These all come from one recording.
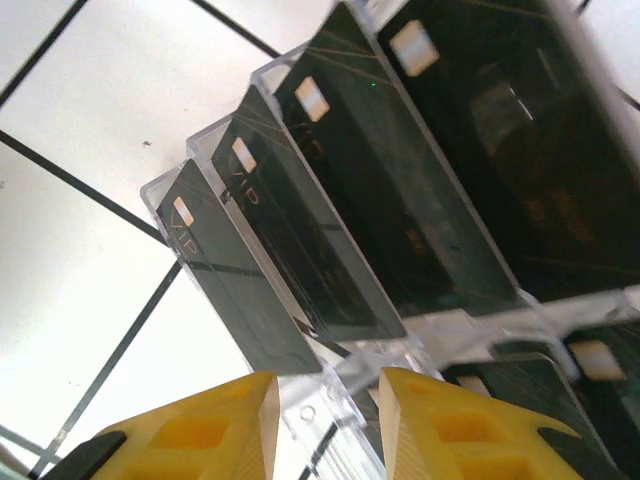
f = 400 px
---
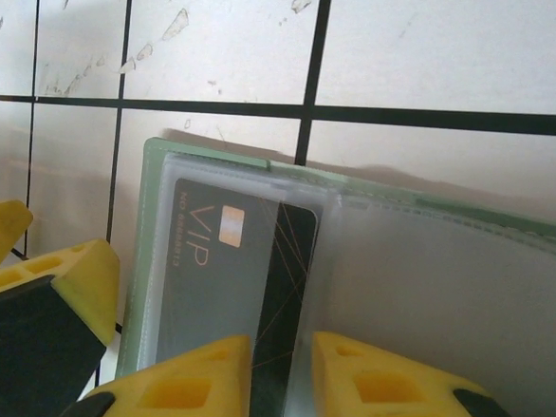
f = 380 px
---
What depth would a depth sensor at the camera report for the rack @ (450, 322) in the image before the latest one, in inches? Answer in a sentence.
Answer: The rack @ (450, 322) in the image before the latest one lies at roughly 4.6 in from the camera.
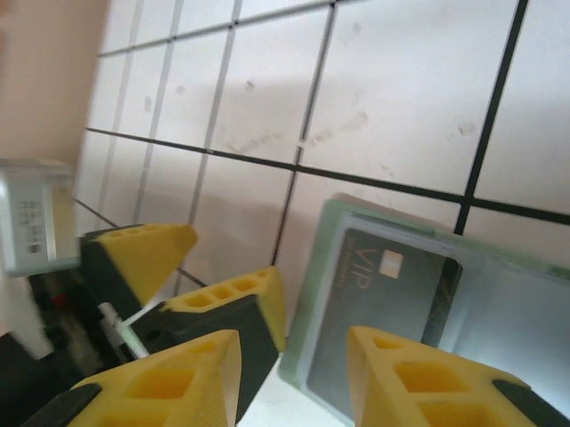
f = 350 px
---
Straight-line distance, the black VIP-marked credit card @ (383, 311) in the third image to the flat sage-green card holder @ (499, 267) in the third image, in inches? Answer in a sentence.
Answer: The distance separating the black VIP-marked credit card @ (383, 311) in the third image and the flat sage-green card holder @ (499, 267) in the third image is roughly 2.0 in.
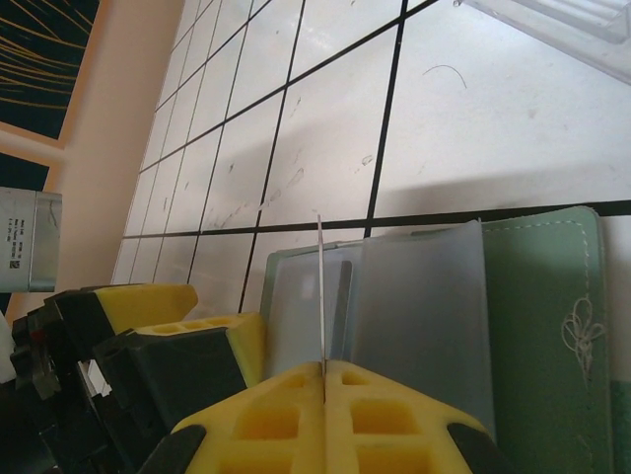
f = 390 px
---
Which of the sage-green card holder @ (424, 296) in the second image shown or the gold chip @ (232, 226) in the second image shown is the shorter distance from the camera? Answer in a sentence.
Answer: When the sage-green card holder @ (424, 296) in the second image shown and the gold chip @ (232, 226) in the second image shown are compared by distance to the camera, the closer is the sage-green card holder.
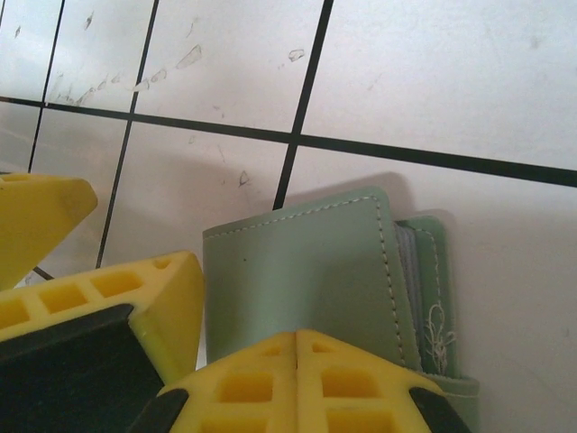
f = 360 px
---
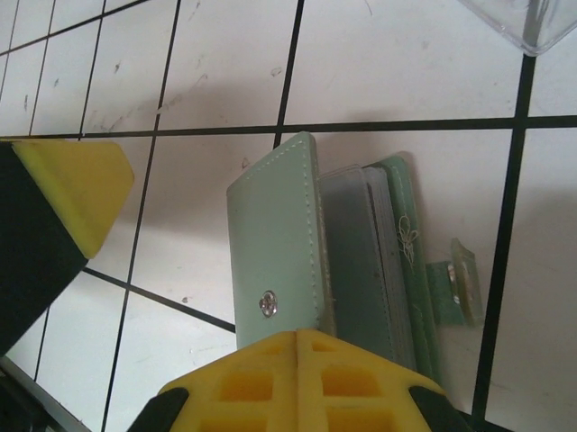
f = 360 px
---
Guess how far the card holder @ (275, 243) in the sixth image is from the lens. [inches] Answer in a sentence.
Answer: Seen from the camera, the card holder @ (275, 243) in the sixth image lies at a depth of 4.6 in.
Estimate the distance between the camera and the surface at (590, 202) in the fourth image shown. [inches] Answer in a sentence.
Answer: From the lens, the surface at (590, 202) in the fourth image shown is about 4.0 in away.
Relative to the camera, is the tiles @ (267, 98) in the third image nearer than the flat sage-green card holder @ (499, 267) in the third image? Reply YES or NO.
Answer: NO
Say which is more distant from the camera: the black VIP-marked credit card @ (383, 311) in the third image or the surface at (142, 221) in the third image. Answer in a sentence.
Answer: Checking the black VIP-marked credit card @ (383, 311) in the third image against the surface at (142, 221) in the third image, the farther from the camera turns out to be the surface at (142, 221) in the third image.
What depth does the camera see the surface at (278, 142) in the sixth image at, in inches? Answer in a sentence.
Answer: The estimated depth of the surface at (278, 142) in the sixth image from the camera is 6.8 in.
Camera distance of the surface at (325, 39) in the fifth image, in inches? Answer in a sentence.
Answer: Looking through the camera, the surface at (325, 39) in the fifth image is about 4.8 in away.
